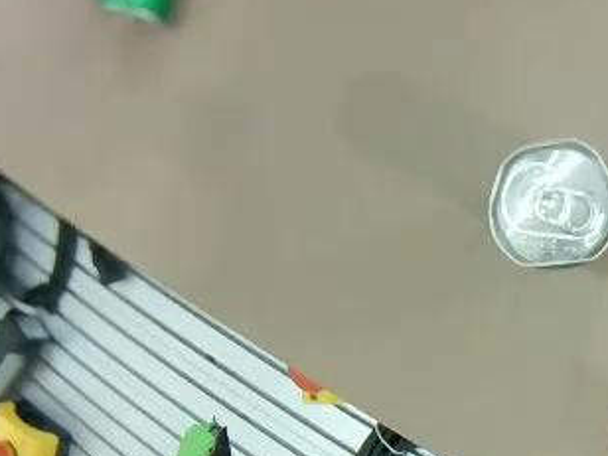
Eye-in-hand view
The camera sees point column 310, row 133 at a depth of 434 mm.
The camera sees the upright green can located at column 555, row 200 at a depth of 253 mm.
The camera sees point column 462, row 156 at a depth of 394 mm.
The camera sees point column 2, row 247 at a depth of 710 mm.
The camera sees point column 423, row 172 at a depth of 404 mm.
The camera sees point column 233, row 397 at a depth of 594 mm.
